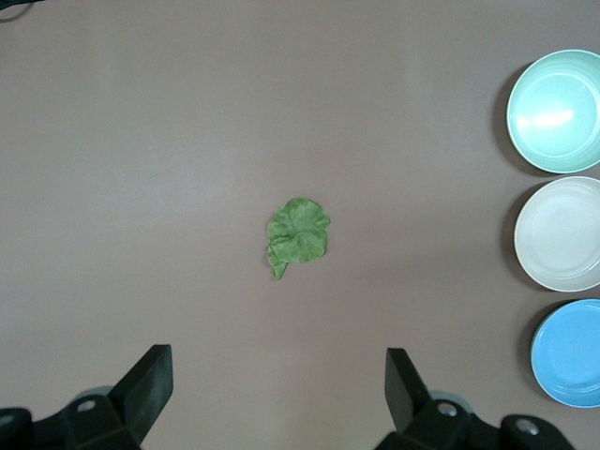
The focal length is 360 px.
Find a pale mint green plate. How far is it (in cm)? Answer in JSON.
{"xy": [553, 112], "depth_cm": 60.6}
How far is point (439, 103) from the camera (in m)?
0.615
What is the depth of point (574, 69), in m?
0.592
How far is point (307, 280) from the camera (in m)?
0.649
